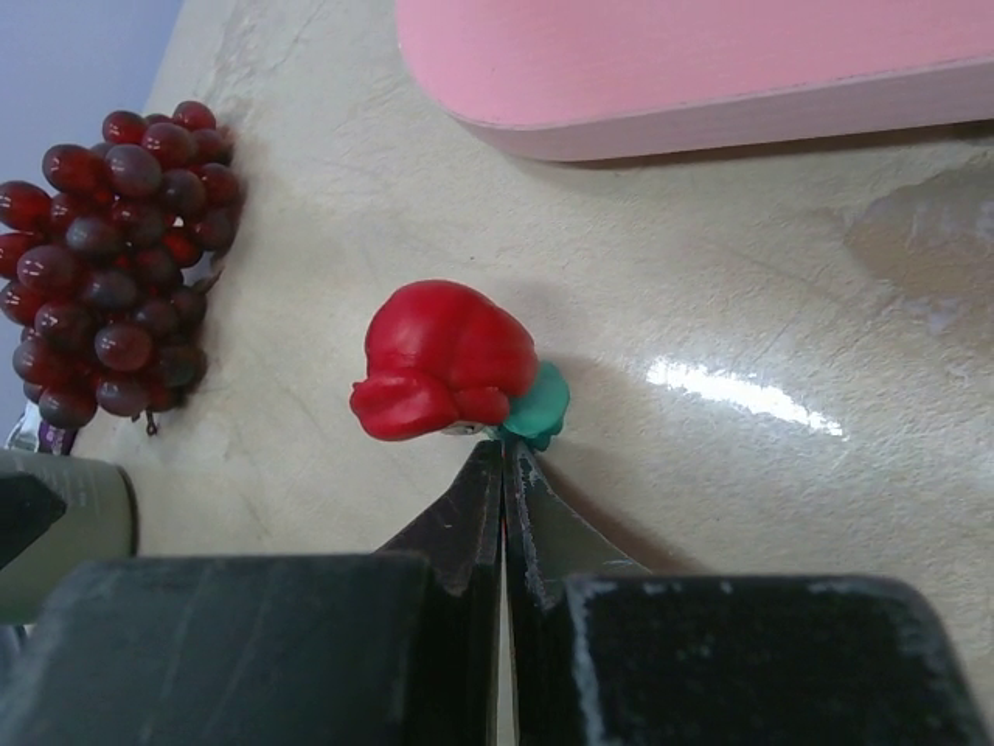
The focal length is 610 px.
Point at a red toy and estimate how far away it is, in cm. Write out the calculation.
Location: (451, 358)
Edges: (368, 367), (532, 342)
Span in pixels = √((532 − 368)² + (367 − 342)²) = 166 px
Real span ≈ 3.4 cm
Depth = focal length × real span ÷ span in pixels = 610 × 3.4 ÷ 166 = 12.5 cm
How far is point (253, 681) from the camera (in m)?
0.030
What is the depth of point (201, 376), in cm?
27.5
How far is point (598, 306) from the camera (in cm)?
14.9
